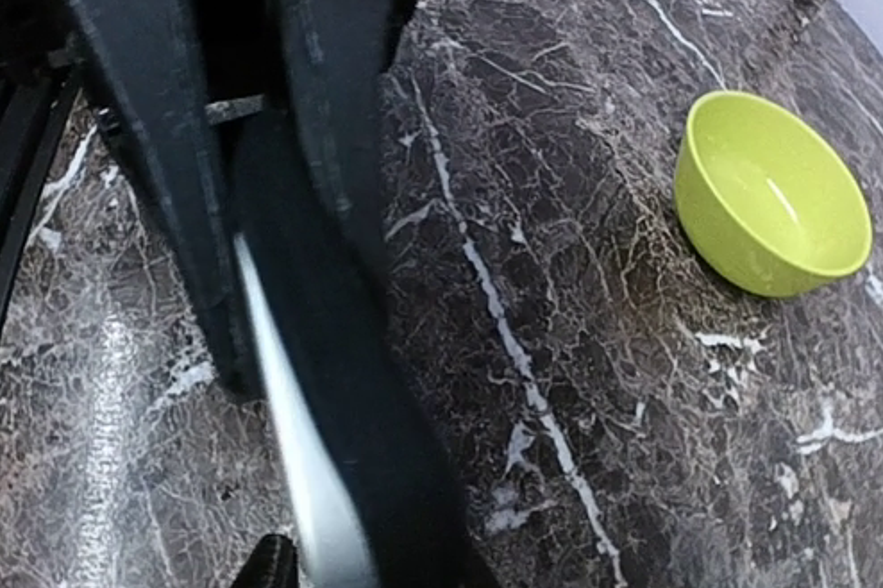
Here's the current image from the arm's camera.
Quick sanity check: is the slab near (342,408) closer than 6 centimeters to the end effector tips? True or false? true
